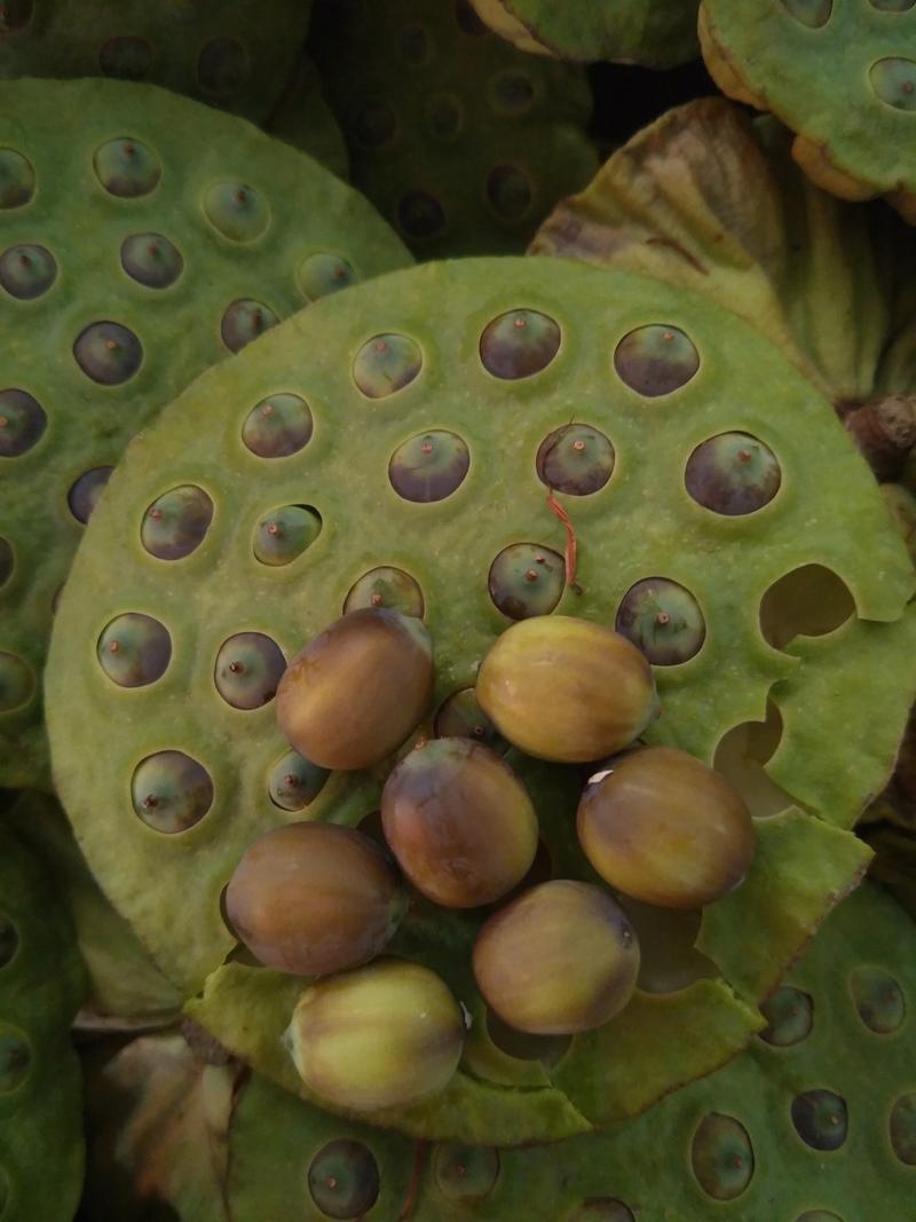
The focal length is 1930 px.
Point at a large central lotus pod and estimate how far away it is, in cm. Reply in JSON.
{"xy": [470, 577], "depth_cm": 21.5}
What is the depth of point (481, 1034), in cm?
20.5
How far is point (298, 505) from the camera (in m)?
0.222
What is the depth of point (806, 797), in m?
0.211
